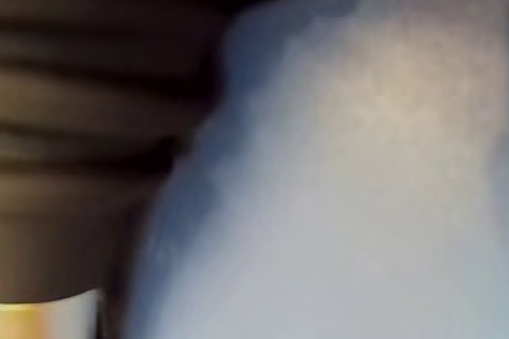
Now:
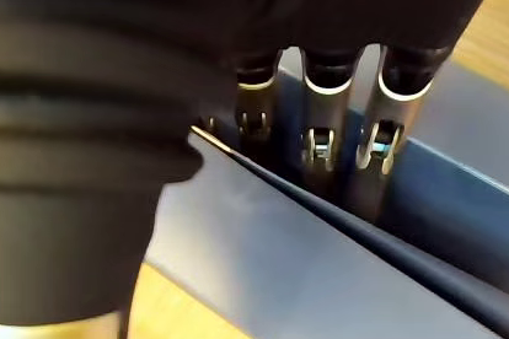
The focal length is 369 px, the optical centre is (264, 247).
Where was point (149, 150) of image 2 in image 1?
on the gripper
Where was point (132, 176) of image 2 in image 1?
on the gripper
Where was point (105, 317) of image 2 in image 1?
on the gripper
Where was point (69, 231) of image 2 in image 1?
on the gripper
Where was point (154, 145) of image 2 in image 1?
on the gripper
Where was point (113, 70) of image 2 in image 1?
on the gripper
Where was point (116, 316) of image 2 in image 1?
on the gripper
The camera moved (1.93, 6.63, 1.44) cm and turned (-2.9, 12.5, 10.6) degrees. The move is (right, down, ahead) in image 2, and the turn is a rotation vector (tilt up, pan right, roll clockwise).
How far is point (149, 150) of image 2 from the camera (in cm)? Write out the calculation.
In image 1: it moves with the camera, so can't triangulate
Estimated depth ≈ 5.3 cm
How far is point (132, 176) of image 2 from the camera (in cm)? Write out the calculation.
In image 1: it moves with the camera, so can't triangulate
Estimated depth ≈ 5.2 cm
